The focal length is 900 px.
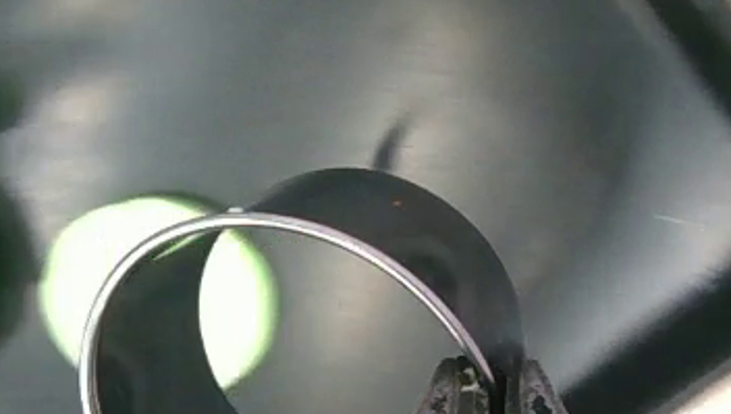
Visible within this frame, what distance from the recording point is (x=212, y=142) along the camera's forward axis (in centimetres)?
24.5

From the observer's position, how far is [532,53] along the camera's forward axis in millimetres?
217

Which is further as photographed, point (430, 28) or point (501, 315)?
point (430, 28)

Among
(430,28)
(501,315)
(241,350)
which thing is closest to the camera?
(501,315)

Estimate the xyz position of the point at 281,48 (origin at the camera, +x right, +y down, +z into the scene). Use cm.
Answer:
(-2.0, -3.9, 23.4)

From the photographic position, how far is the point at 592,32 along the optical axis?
0.212 m

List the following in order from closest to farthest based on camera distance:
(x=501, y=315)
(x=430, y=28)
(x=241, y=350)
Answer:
(x=501, y=315)
(x=430, y=28)
(x=241, y=350)

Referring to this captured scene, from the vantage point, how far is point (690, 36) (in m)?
0.203

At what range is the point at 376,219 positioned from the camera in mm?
136

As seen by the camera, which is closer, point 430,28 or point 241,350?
point 430,28

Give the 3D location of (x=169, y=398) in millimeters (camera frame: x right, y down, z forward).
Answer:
(-33, 33, 162)

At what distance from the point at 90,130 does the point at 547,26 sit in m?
0.124

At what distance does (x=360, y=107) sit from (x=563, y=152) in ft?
0.173

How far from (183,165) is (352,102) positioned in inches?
1.94

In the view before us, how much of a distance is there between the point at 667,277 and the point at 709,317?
0.047 feet

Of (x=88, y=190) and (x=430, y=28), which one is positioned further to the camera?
(x=88, y=190)

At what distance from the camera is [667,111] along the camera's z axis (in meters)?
0.211

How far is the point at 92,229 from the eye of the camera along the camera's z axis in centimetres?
25.4

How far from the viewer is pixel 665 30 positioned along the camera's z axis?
0.206 metres

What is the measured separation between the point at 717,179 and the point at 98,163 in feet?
0.532

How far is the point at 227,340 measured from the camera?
25.4 cm

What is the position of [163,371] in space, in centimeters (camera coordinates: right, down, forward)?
(-3.4, 2.8, 16.2)

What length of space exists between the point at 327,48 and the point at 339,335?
7.6 cm
